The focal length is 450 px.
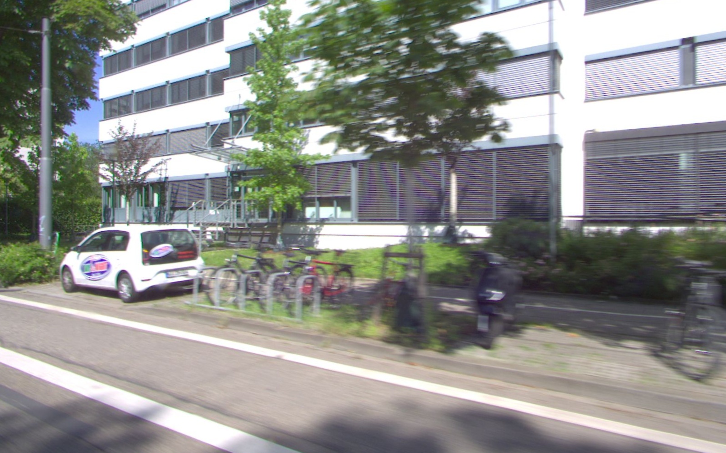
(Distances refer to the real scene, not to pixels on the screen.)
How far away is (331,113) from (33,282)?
10.0 meters

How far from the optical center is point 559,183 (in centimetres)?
1633

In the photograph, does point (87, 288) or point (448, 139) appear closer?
point (448, 139)

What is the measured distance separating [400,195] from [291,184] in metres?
4.53

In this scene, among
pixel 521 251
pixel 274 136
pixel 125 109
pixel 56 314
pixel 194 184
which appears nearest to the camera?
pixel 56 314

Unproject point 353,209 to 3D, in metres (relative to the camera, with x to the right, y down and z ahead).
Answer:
(-0.37, -0.71, 19.63)

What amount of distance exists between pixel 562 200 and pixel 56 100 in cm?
1855

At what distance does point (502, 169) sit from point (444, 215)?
2771 mm

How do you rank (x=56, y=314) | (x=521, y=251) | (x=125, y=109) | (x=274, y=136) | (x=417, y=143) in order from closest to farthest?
(x=417, y=143)
(x=56, y=314)
(x=521, y=251)
(x=274, y=136)
(x=125, y=109)

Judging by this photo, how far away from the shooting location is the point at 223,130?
2723cm

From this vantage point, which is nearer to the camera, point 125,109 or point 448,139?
point 448,139

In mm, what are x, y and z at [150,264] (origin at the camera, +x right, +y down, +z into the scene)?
(-4407, 761, 9624)

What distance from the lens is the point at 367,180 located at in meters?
19.2

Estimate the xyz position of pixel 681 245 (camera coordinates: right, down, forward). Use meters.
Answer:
(6.83, 0.40, 9.23)

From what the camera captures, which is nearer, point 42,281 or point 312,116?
point 312,116

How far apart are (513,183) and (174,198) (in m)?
22.4

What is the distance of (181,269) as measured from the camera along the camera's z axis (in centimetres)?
838

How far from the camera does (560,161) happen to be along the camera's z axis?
1631 cm

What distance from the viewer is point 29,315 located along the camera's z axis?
7.66 metres

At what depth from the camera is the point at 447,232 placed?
1708cm

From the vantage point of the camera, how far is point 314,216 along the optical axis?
21177mm

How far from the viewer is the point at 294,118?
6960 millimetres

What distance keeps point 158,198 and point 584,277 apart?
94.5 ft
